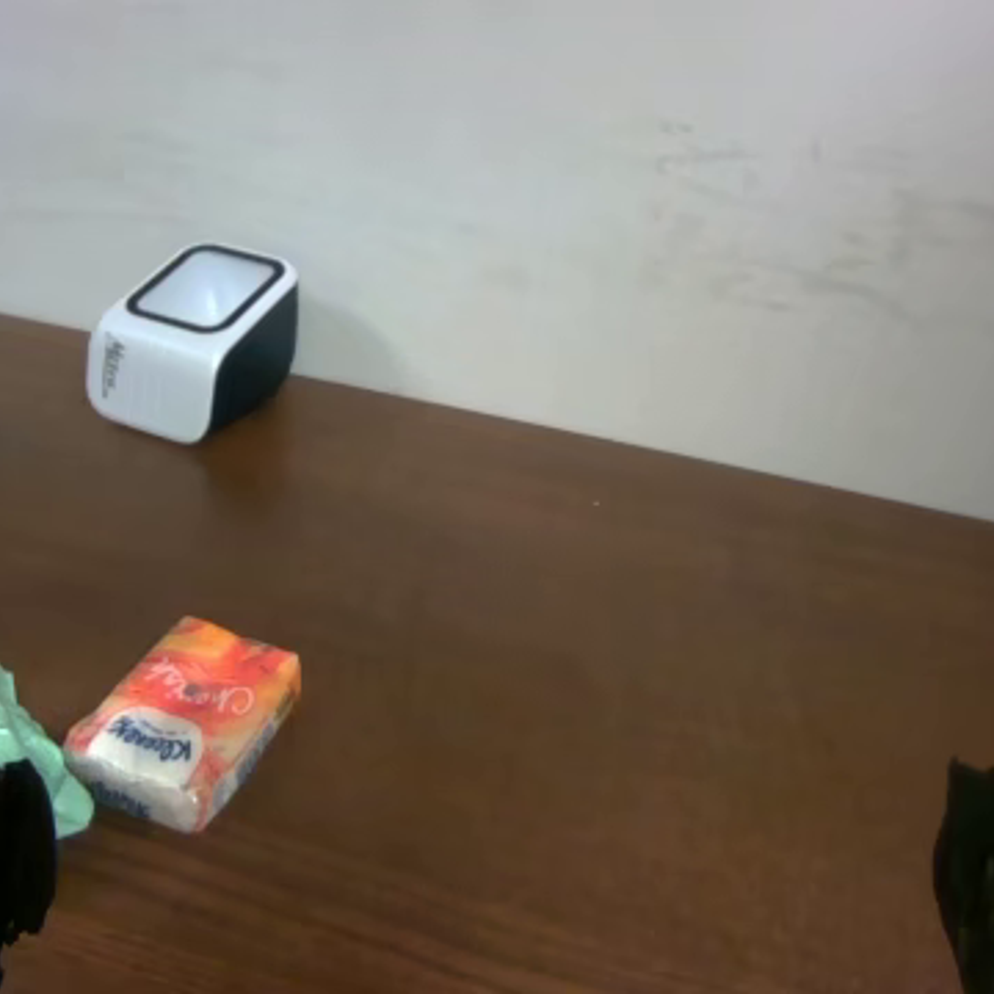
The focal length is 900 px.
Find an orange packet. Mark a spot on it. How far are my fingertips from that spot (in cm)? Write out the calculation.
Where the fingertips would meet: at (467, 823), depth ~ 9.5 cm
Orange packet: at (167, 744), depth ~ 29.7 cm
Forward = object depth - fingertip depth = 29.7 - 9.5 = 20.2 cm
Right of the fingertips ~ -10.0 cm
Down from the fingertips ~ 4.8 cm
Straight-line distance = sqrt(forward**2 + right**2 + down**2) = sqrt(20.2**2 + (-10.0)**2 + 4.8**2) = 23.0 cm
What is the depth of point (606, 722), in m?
0.375
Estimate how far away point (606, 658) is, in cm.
41.3
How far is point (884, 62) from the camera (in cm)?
50.0
